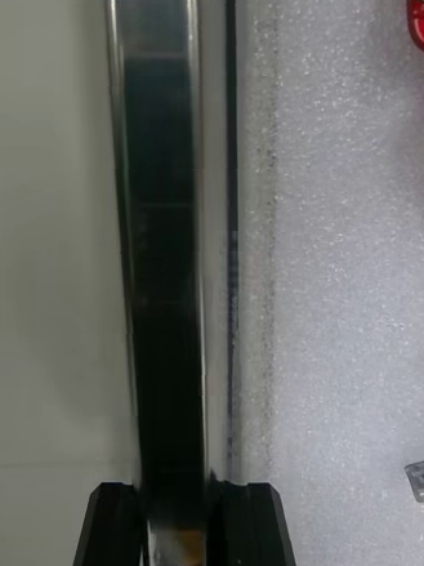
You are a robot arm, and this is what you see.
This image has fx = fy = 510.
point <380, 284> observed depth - 10.2 centimeters
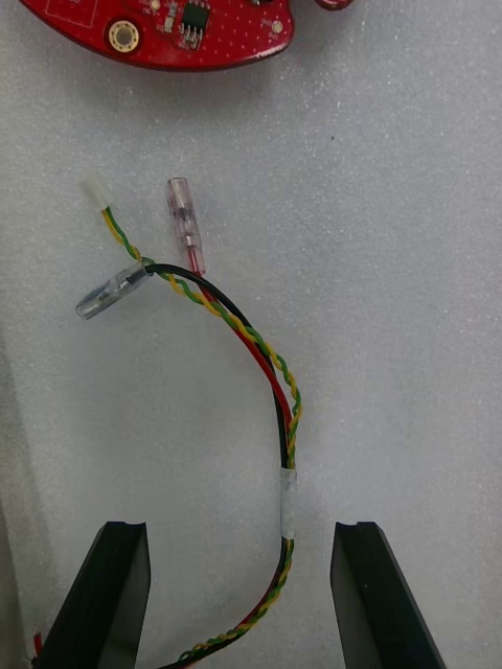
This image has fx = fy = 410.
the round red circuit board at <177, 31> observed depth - 8.2 centimeters
